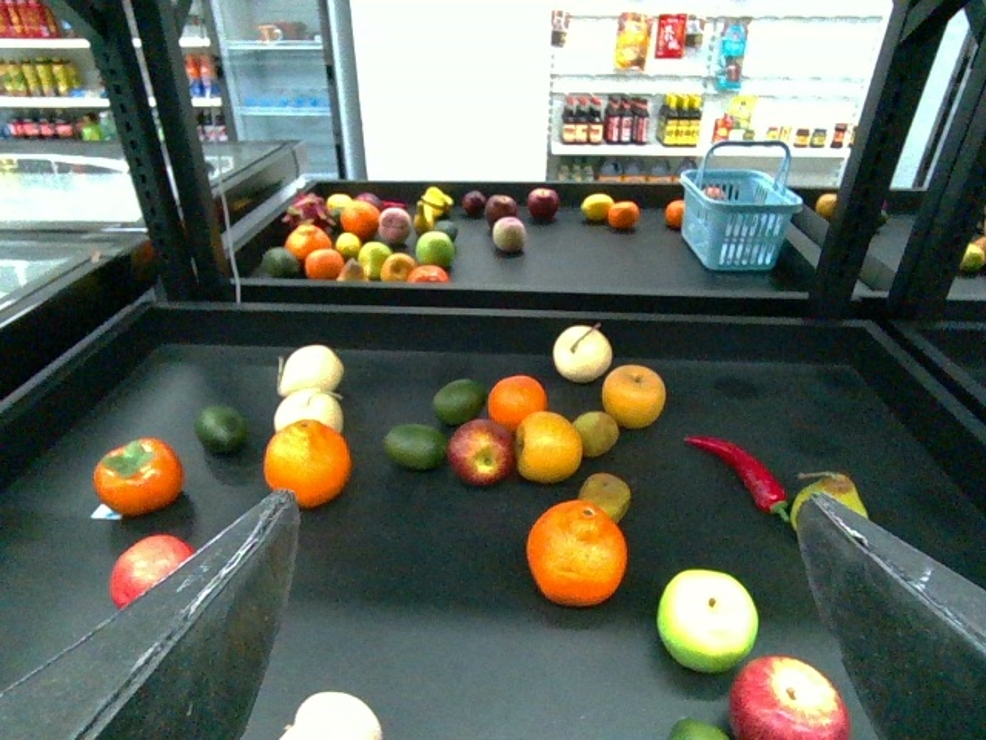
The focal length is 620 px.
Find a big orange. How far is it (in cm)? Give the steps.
Position in the image: (575, 551)
Opposite edges: (576, 500), (576, 606)
Apparent size = 606 - 500 = 106 px
Actual size ~ 9.8 cm
Depth = focal length * actual size / apparent size = 620 * 9.8 / 106 = 57.3 cm
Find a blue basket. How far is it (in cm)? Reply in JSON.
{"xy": [741, 216], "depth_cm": 138.2}
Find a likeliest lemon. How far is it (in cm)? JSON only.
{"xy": [596, 207], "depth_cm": 181.6}
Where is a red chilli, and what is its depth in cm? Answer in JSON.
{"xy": [741, 469], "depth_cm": 76.1}
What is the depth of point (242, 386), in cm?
94.5
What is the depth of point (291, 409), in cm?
78.2
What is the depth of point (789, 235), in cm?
144.7
